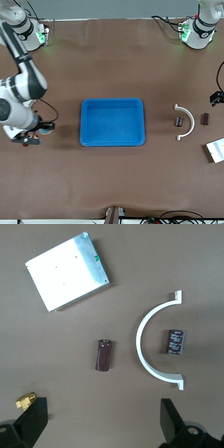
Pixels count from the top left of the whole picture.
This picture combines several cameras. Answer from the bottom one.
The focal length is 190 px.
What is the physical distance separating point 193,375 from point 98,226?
36.1cm

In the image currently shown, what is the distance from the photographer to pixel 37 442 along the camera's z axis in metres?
0.465

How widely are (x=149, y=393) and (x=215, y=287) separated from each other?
25.7 centimetres

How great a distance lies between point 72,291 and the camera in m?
0.361

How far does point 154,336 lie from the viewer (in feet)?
1.315

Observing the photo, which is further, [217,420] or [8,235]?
[217,420]

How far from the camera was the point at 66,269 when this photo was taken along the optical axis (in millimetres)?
355

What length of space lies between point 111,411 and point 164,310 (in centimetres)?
25.1

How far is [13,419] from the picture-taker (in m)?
0.460

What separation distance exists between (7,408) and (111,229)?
46.0 centimetres

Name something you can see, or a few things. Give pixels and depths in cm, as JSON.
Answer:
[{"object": "brass fitting", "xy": [24, 401], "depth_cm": 42.7}]

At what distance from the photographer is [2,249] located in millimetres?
396

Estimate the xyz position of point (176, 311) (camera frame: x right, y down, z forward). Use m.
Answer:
(0.131, -0.050, 0.389)

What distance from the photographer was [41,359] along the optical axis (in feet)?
1.408

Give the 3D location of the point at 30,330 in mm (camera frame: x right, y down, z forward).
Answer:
(-176, -13, 420)

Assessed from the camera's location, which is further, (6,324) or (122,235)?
(6,324)

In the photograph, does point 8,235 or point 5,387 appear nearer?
point 8,235

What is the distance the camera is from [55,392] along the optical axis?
1.442 feet
